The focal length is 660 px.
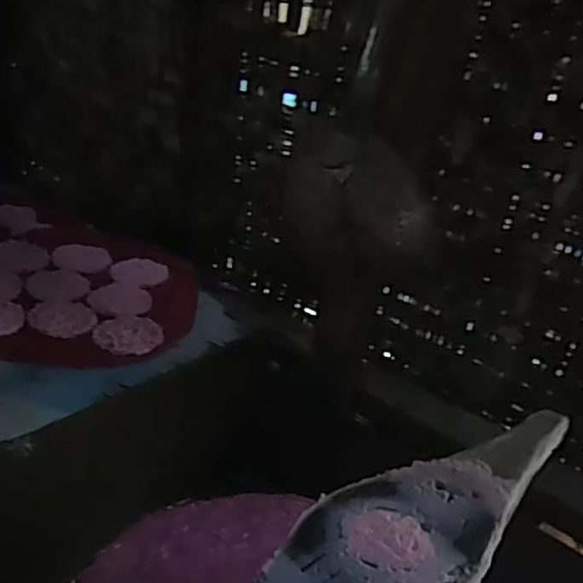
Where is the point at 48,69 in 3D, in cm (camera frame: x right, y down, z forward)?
(-46.3, -41.8, 125.1)

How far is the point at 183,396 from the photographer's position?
2.365 feet

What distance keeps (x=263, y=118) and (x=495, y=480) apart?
76.3 centimetres

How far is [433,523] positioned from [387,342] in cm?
70.2

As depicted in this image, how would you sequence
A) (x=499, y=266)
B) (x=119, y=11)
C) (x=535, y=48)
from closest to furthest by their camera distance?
(x=535, y=48)
(x=499, y=266)
(x=119, y=11)

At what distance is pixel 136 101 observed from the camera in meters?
1.136

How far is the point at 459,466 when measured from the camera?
32.2 centimetres

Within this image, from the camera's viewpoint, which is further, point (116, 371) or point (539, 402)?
point (539, 402)

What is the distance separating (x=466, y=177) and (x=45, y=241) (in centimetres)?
55.7

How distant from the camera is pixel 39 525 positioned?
0.600 m

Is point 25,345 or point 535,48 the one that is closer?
point 25,345

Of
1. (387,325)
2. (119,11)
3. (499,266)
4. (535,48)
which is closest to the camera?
(535,48)

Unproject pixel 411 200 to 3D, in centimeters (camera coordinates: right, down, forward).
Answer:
(11.4, -8.6, 70.2)

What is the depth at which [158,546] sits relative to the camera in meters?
0.522

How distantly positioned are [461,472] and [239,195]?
2.676ft

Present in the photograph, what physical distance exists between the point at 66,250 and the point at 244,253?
0.312 m

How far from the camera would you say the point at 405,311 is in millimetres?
948

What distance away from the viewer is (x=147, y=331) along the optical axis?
2.503ft

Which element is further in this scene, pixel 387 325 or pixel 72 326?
pixel 387 325

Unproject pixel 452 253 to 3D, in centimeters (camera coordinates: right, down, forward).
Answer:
(19.6, -4.2, 88.7)

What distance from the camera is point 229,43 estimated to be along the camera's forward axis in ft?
3.197

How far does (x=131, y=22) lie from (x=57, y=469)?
0.755 meters

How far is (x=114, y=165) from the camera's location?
1.237 metres
